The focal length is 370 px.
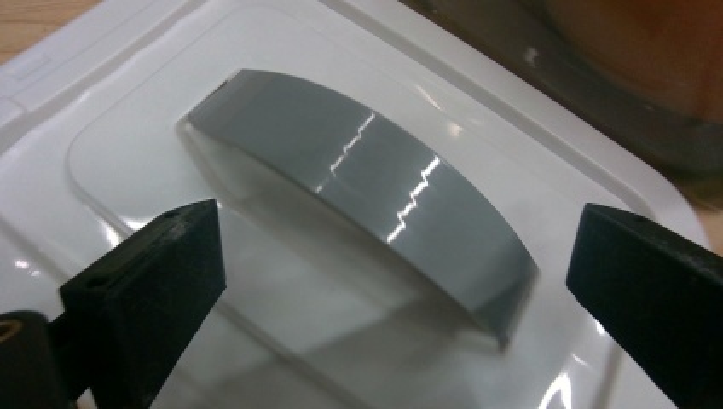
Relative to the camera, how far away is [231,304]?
11.0 cm

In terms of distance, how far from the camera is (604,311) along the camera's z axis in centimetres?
7.9

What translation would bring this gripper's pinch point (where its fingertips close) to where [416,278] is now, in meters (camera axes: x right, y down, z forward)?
(0.008, 0.017, 0.007)

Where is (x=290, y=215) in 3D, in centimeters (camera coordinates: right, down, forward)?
(-2.3, 0.3, 12.2)

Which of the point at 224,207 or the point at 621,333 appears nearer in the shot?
the point at 621,333

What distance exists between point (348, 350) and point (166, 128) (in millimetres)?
93

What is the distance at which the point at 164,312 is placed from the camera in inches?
2.67

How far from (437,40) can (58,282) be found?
0.16m

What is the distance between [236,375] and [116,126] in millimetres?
88

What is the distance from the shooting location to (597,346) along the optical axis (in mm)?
124

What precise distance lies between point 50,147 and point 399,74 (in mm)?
124

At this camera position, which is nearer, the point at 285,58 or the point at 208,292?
the point at 208,292

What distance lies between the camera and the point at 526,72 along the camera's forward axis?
0.538ft

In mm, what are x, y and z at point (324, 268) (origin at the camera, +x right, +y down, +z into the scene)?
(-12, 20, 119)

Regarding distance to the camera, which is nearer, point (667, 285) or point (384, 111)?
point (667, 285)

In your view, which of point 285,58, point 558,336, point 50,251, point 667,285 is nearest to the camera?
point 667,285

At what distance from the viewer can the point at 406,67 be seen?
0.15 m

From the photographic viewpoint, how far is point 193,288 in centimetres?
7.6

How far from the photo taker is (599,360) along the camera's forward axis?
122 mm

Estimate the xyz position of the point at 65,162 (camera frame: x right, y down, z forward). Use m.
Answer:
(-0.093, -0.013, 0.115)

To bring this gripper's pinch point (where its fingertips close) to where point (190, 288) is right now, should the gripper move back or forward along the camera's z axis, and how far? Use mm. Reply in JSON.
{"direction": "back", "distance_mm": 39}

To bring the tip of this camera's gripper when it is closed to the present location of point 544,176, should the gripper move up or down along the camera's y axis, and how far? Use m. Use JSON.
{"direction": "up", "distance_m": 0.018}

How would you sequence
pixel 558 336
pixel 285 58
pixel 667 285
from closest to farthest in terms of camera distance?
1. pixel 667 285
2. pixel 558 336
3. pixel 285 58

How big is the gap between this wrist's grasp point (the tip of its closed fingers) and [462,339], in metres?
0.04

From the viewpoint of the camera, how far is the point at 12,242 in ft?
0.33

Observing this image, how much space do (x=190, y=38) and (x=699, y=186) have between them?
21.3 centimetres

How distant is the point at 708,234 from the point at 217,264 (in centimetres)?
17.7
